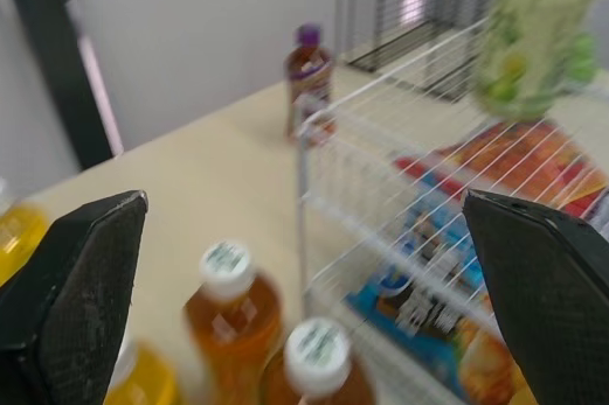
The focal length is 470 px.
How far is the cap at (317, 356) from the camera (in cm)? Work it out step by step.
Physical size ~ 3.0 cm
Edge pixels: (284, 359), (348, 355)
Size in the image = sqrt((348 - 284)**2 + (359 - 355)**2) = 64 px
Distance = focal length * physical size / size in the image = 470 * 3.0 / 64 = 22.0 cm
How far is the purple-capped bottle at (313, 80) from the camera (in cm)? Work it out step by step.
Physical size ~ 5.1 cm
Edge pixels: (288, 80), (330, 80)
Size in the image = 330 - 288 = 42 px
Distance = focal length * physical size / size in the image = 470 * 5.1 / 42 = 57.1 cm
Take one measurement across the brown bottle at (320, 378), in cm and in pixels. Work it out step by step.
Physical size ~ 5.5 cm
Edge pixels: (262, 378), (367, 378)
Size in the image = 367 - 262 = 105 px
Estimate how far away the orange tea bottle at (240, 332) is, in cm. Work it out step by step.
Physical size ~ 5.3 cm
Edge pixels: (198, 346), (281, 319)
Size in the image = sqrt((281 - 198)**2 + (346 - 319)**2) = 87 px
Distance = focal length * physical size / size in the image = 470 * 5.3 / 87 = 28.6 cm
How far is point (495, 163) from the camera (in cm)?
36.4
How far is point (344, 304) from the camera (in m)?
0.40
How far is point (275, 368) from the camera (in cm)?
24.6
